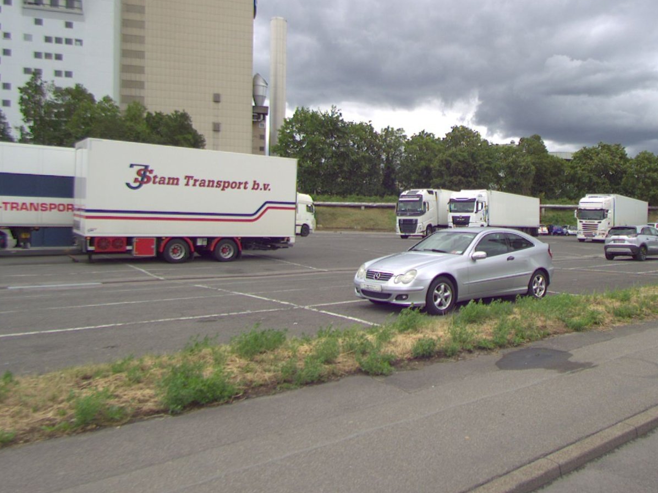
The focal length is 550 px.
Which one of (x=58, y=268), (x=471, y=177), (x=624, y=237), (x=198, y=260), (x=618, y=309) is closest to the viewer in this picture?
(x=618, y=309)

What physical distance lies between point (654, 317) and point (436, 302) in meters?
3.32

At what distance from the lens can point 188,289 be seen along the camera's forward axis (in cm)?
1287

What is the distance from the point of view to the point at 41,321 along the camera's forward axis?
843 centimetres

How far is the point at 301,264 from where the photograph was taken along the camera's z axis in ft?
69.1

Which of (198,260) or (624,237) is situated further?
(624,237)

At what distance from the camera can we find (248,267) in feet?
63.9

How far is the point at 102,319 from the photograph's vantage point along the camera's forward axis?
8.50m

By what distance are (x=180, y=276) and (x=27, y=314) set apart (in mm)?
7576

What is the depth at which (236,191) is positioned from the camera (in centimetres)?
2101

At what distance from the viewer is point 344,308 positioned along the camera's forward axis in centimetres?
943

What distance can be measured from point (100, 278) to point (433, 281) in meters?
10.8

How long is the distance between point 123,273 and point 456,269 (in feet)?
38.1

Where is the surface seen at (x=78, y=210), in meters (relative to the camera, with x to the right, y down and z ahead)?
(-8.38, -1.21, 19.58)

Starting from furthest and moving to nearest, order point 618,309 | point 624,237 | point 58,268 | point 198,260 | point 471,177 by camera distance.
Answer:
point 471,177
point 624,237
point 198,260
point 58,268
point 618,309

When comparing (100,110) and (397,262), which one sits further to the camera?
(100,110)

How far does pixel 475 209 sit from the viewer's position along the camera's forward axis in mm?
41320

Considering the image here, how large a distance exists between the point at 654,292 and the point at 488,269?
3.16m

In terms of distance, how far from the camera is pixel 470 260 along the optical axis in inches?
358

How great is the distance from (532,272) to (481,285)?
1408mm

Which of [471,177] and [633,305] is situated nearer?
[633,305]

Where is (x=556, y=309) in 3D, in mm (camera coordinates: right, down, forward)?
(3364, 902, 7785)

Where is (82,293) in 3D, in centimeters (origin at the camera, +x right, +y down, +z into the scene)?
(-519, 94, 1241)
